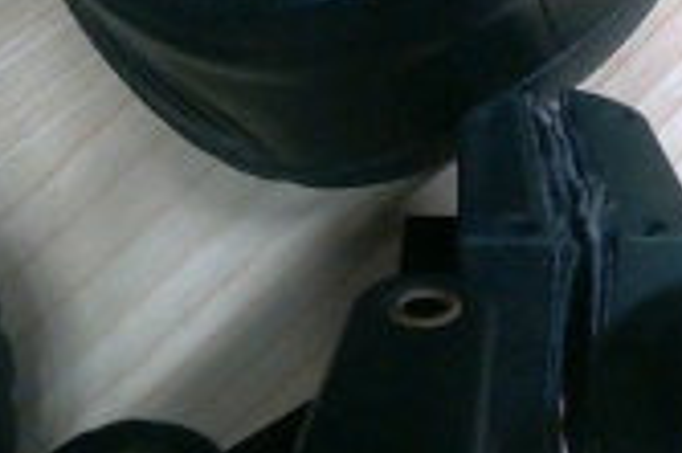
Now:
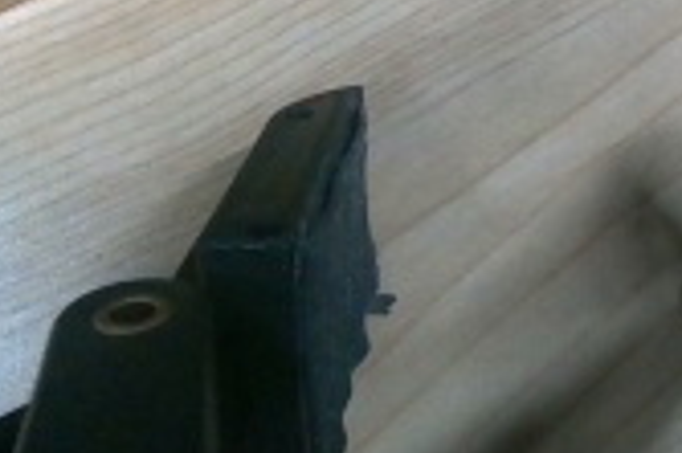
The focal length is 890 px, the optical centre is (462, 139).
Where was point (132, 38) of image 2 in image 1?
out of view
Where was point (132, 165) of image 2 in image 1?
out of view
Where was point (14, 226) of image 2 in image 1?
out of view
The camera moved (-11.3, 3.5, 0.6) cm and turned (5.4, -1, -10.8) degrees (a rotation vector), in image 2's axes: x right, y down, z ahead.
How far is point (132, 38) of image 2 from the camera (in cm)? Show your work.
In image 1: out of view, so can't triangulate
Estimated depth ~ 12.1 cm
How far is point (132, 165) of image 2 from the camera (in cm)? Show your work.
In image 1: out of view, so can't triangulate
Estimated depth ~ 11.4 cm
